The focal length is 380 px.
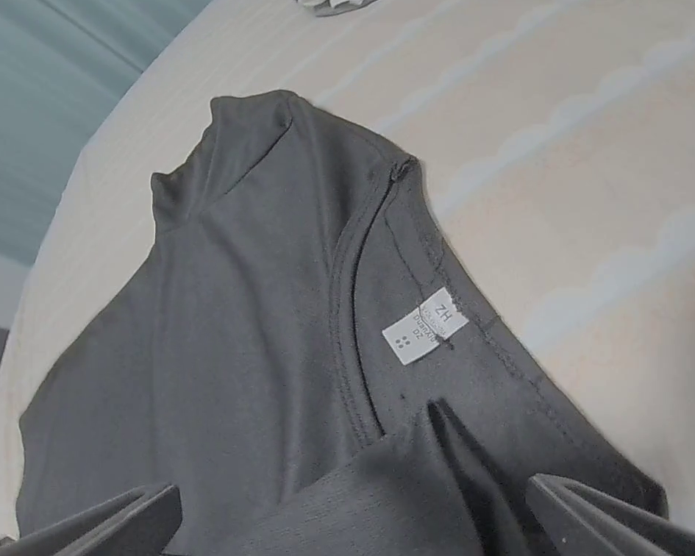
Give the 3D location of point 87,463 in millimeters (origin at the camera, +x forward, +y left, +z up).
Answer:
(276, 232, -163)

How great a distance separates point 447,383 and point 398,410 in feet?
0.073

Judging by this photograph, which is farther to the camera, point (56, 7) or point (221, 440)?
point (56, 7)

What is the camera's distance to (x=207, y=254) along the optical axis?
275 mm

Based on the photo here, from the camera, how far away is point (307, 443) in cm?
15.7

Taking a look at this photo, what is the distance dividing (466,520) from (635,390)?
0.068 m

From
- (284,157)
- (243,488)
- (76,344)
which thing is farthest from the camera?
(76,344)

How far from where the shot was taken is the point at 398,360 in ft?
0.506

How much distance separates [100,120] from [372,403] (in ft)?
6.247

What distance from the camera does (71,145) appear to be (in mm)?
1541

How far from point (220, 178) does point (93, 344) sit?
8.93 inches

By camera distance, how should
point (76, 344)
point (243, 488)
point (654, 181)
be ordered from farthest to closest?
point (76, 344) > point (243, 488) > point (654, 181)

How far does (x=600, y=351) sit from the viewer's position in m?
0.112

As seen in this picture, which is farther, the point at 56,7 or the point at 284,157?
the point at 56,7

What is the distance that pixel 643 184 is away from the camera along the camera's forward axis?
12.3 cm

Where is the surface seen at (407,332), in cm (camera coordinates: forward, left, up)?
(15.6, -2.5, -2.3)

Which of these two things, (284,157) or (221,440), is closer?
(221,440)

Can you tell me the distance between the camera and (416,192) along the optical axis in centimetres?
18.6

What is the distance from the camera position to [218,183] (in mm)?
310

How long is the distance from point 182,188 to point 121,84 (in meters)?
1.476

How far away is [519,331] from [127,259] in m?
0.413

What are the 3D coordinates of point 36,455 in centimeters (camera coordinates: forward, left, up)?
(36.9, 39.6, -22.0)

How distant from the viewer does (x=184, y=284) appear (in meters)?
0.279
